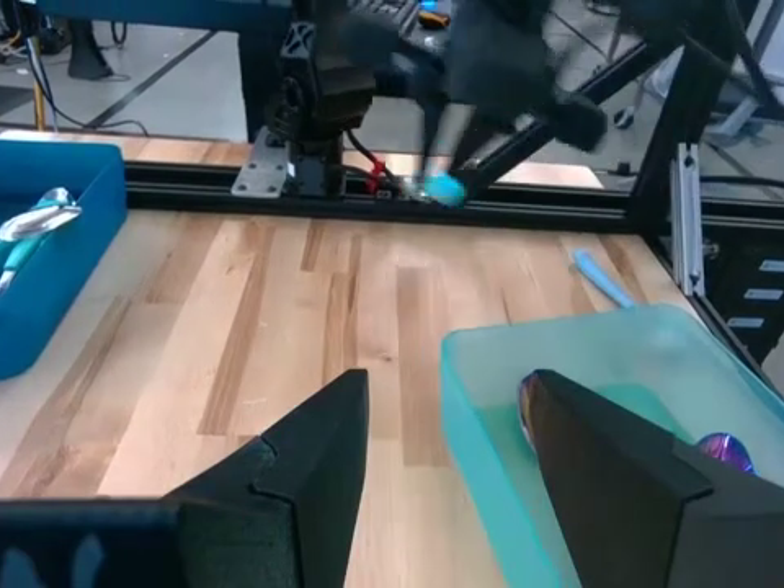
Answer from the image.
gripper advance to level with the light blue handle at (588, 268) (millimetres): 396
left/right shift for the light blue handle at (588, 268) (millimetres): right: 168
